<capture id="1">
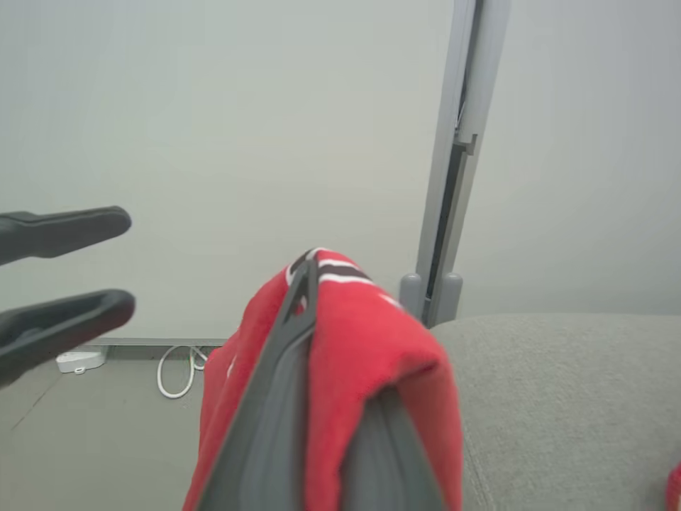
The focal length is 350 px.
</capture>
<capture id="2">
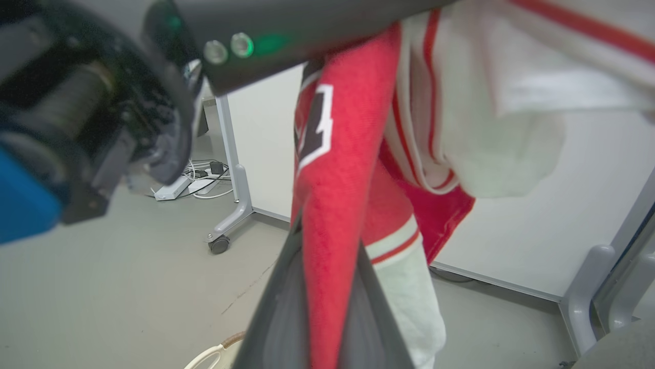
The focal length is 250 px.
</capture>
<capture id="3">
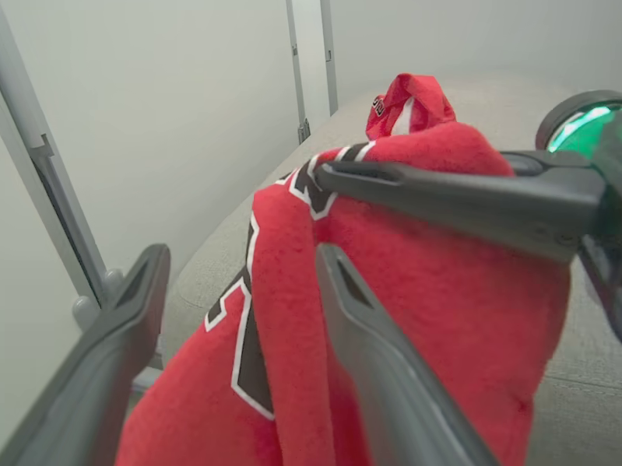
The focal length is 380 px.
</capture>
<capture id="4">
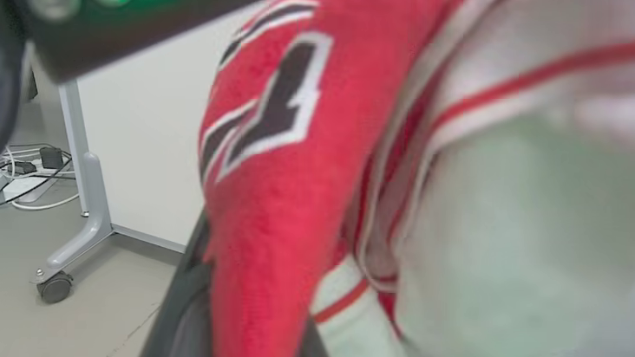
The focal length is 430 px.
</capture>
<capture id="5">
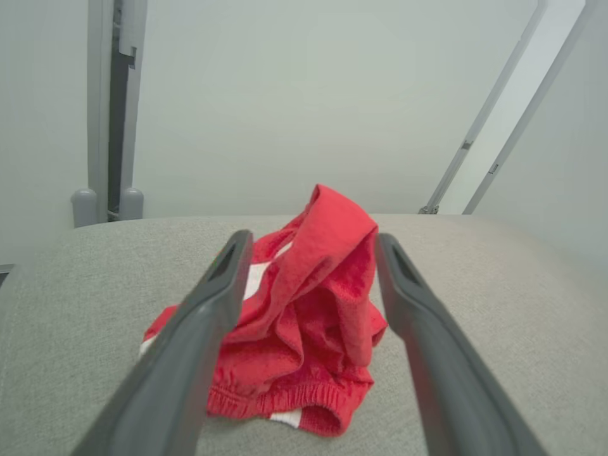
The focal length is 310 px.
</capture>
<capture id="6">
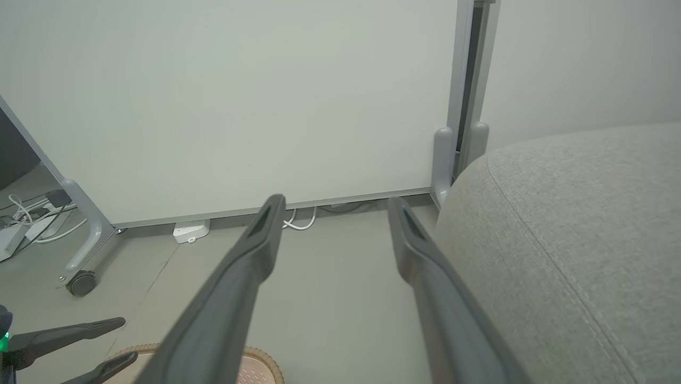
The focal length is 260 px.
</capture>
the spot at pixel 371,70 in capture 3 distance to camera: 50.0 inches
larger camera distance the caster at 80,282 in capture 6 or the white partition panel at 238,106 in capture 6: the caster
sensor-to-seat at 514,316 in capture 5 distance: 14.3 inches
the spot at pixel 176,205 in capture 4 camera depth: 30.6 inches
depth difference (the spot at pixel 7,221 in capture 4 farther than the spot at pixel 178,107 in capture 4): 11.0 inches
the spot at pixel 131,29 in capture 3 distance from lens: 25.6 inches
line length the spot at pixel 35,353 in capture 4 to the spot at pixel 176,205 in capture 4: 13.9 inches
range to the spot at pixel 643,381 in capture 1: 11.3 inches
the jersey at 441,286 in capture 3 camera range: 5.8 inches
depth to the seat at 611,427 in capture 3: 10.8 inches
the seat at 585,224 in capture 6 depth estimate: 7.4 inches
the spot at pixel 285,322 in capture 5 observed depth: 6.8 inches
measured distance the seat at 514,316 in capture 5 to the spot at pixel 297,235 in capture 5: 13.7 inches
